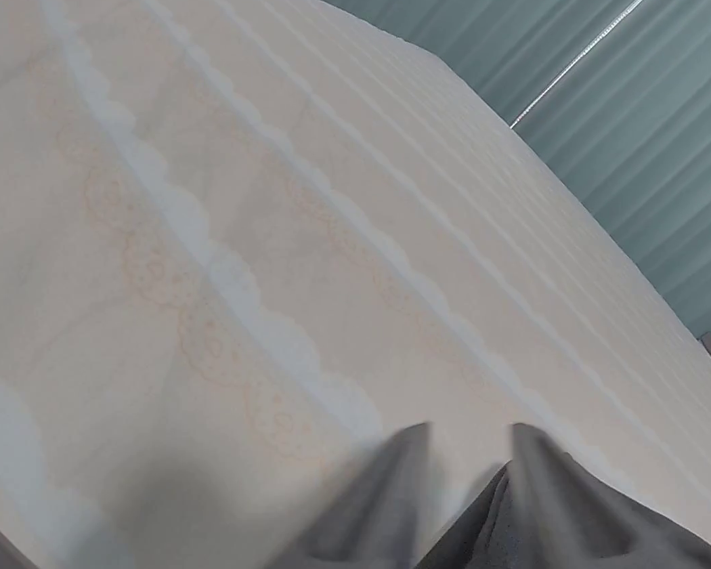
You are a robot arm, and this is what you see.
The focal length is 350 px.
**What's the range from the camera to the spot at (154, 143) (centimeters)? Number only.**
13.0

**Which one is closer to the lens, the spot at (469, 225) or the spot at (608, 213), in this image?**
spot at (469, 225)

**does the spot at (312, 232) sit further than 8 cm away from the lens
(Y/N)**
Y.

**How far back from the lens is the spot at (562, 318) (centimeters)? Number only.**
24.7

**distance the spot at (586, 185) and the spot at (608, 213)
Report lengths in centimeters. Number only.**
14.4

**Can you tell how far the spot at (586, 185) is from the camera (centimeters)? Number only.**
110.6

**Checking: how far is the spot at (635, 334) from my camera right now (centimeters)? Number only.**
35.7

